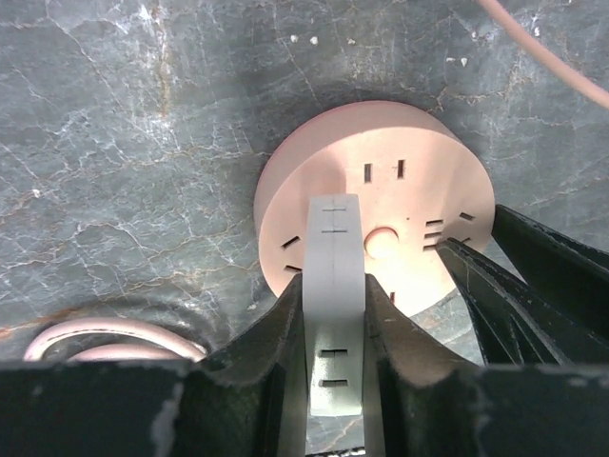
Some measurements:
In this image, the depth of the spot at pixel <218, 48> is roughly 15 cm.
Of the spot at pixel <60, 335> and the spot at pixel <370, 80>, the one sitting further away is the spot at pixel <60, 335>.
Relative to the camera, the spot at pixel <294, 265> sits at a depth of 17 cm.
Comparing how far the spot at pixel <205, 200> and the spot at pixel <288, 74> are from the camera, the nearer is the spot at pixel <288, 74>.
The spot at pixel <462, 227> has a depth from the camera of 17 cm.
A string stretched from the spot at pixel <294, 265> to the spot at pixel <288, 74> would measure 7 cm.
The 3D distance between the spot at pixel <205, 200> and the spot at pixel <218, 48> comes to 6 cm.
